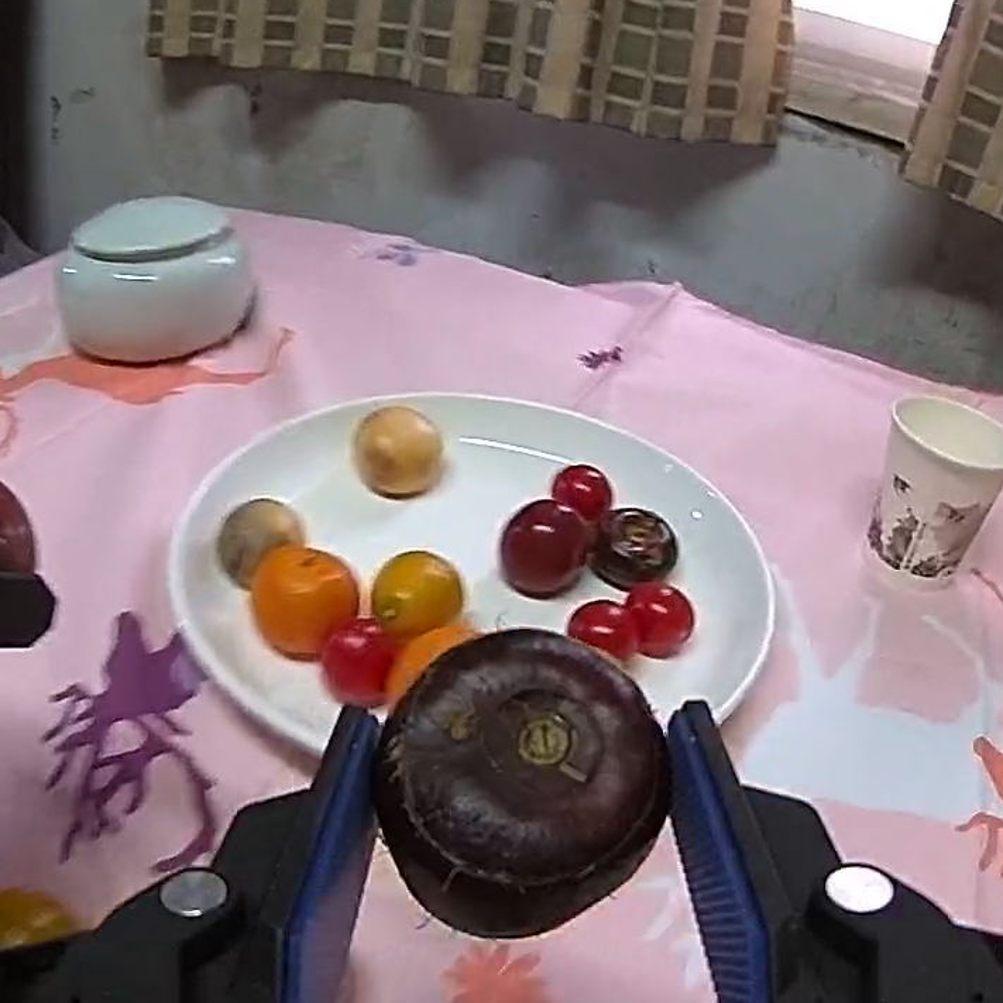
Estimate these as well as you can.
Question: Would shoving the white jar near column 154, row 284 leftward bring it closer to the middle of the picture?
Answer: No.

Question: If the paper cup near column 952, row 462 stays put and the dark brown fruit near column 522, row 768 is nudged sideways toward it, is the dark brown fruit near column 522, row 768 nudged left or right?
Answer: Right.

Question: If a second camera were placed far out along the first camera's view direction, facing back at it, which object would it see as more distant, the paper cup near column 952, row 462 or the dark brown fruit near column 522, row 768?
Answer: The dark brown fruit.

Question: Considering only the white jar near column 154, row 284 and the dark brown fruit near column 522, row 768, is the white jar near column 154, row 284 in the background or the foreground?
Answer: The background.

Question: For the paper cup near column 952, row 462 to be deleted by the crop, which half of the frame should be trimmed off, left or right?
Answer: Right.

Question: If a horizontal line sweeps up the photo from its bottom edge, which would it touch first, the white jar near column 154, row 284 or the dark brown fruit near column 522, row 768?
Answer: The dark brown fruit.

